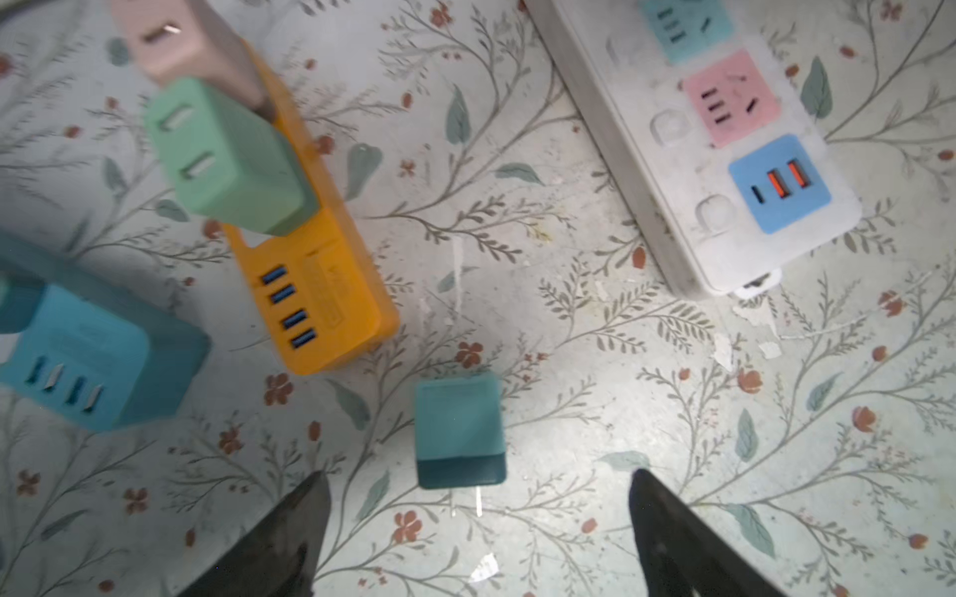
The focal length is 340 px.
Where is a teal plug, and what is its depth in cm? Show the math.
Pixel: (459, 424)
Endpoints: (415, 433), (504, 426)
Apparent size = √((504 - 415)² + (433 - 426)²) = 89 px
Real size ≈ 4.0 cm
Distance from the camera = focal length · real size / apparent size = 340 · 4.0 / 89 = 15.3 cm
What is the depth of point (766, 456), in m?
0.17
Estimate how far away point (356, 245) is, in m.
0.17
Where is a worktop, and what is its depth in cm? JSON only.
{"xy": [568, 414], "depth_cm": 17.4}
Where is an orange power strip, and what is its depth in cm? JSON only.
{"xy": [332, 269], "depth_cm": 15.4}
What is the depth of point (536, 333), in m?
0.18
